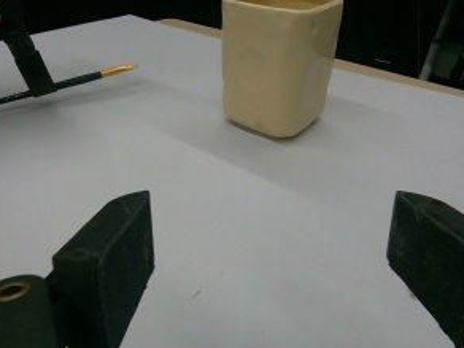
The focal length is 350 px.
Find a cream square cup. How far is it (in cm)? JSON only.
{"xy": [280, 32], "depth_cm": 25.5}
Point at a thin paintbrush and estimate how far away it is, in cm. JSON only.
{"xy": [113, 70], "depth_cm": 39.0}
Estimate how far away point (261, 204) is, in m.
0.251
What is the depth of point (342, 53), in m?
2.041
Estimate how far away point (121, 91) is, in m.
0.395
